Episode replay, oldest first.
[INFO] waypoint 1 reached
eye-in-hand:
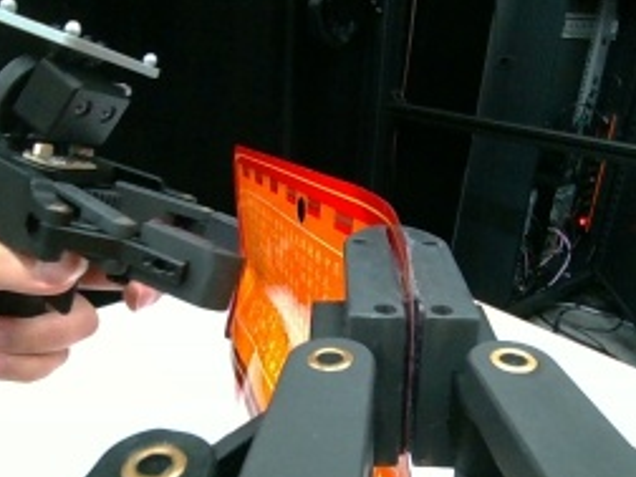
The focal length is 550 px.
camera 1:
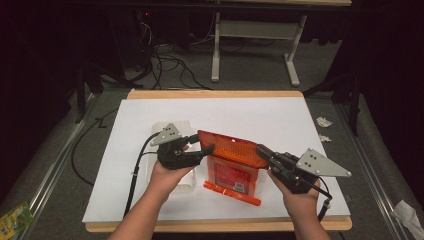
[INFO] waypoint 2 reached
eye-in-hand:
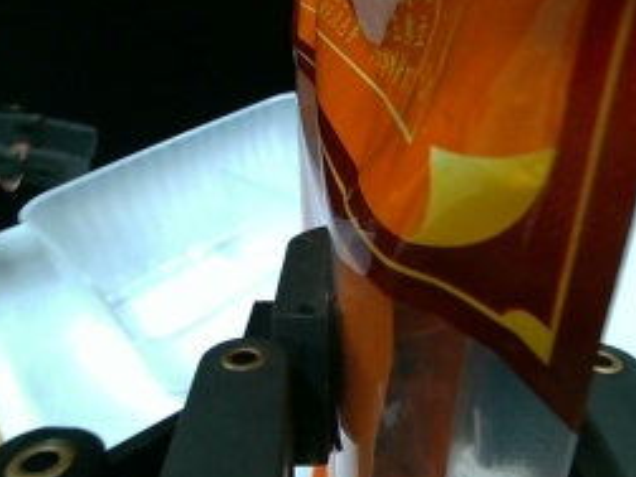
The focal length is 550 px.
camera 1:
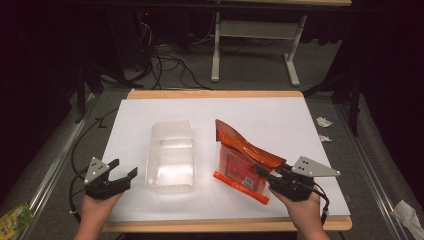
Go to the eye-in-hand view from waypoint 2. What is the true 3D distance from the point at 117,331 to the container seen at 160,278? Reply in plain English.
Straight-line distance, the point at 117,331 to the container seen at 160,278: 0.06 m.
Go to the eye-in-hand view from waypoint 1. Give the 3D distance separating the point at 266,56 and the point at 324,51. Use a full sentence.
Going straight from the point at 266,56 to the point at 324,51 covers 0.19 m.
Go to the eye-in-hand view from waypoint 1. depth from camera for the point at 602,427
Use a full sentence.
The distance between the lens and the point at 602,427 is 0.06 m.
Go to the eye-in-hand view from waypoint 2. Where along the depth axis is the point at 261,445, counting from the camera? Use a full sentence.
The estimated depth of the point at 261,445 from the camera is 0.06 m.
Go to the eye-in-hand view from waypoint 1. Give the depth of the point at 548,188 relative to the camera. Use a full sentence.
The distance from the camera to the point at 548,188 is 1.91 m.
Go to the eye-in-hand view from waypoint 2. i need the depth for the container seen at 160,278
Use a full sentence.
The camera's distance to the container seen at 160,278 comes out to 0.42 m.
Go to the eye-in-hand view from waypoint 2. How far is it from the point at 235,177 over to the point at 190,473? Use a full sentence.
The real-world distance between the point at 235,177 and the point at 190,473 is approximately 0.39 m.
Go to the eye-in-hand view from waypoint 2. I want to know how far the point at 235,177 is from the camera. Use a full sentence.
The distance between the lens and the point at 235,177 is 0.44 m.
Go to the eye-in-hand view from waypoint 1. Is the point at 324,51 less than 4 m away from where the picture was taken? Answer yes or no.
yes
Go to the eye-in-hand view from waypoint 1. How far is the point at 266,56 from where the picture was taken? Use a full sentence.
The distance from the camera to the point at 266,56 is 1.40 m.
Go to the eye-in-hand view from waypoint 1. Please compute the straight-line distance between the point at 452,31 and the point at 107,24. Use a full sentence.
The Euclidean distance from the point at 452,31 to the point at 107,24 measures 0.87 m.
